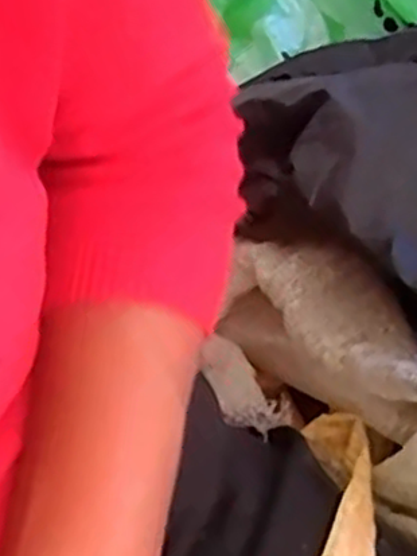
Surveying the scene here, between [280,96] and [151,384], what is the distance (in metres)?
0.283

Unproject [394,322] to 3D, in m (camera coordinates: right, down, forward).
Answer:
(0.104, 0.024, 0.490)

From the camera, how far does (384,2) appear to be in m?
0.961

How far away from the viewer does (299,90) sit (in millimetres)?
516

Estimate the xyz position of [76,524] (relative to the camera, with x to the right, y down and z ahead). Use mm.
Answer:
(-37, 68, 259)

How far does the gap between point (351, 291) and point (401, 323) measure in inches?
1.48

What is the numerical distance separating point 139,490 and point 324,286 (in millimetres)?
261

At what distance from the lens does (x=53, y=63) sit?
9.16 inches

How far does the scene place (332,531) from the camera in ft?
1.264

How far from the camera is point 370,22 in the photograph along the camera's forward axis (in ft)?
3.291

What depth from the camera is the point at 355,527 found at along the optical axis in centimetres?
39.1

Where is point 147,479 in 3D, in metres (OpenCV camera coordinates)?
(-0.018, 0.059, 0.272)

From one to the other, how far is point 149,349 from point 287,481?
0.141 m

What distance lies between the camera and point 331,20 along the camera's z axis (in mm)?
1007

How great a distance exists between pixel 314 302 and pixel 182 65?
0.222 m

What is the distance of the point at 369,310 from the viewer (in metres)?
0.499

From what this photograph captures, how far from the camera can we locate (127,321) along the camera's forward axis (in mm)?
295
